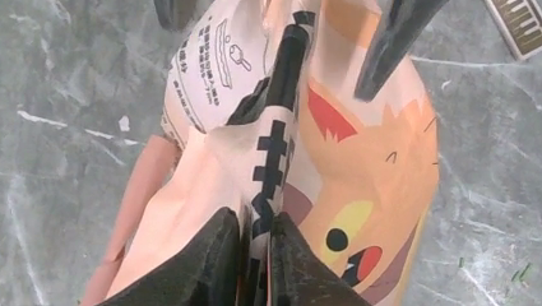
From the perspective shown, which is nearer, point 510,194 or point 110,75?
point 510,194

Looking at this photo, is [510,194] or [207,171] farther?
[510,194]

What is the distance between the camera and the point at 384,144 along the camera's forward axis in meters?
0.173

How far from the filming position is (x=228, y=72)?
17.4 centimetres

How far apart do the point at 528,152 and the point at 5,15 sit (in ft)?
0.986

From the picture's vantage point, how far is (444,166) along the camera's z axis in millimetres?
289

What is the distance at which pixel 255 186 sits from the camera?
0.124 metres

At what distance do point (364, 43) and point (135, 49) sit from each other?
17.5cm

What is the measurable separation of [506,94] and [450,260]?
92mm

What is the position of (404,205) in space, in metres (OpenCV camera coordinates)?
(0.045, 0.018, 0.182)

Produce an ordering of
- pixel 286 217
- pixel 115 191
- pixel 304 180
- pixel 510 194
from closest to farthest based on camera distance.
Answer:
1. pixel 286 217
2. pixel 304 180
3. pixel 510 194
4. pixel 115 191

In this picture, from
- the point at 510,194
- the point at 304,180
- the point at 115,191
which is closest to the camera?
the point at 304,180

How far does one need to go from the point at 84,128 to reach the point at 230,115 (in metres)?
0.172

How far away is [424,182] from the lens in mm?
188

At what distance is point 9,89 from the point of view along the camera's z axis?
31.7cm

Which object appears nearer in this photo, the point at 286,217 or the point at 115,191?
the point at 286,217

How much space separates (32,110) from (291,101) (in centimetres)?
23.5

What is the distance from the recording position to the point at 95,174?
310 millimetres

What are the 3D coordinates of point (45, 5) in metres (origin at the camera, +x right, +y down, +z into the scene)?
(-0.129, -0.084, 0.317)

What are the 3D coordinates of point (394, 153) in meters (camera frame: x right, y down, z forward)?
(0.039, 0.000, 0.175)

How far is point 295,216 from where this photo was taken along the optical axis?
15.5 cm

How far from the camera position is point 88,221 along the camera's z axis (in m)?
0.309

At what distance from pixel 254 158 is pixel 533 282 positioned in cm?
21.9
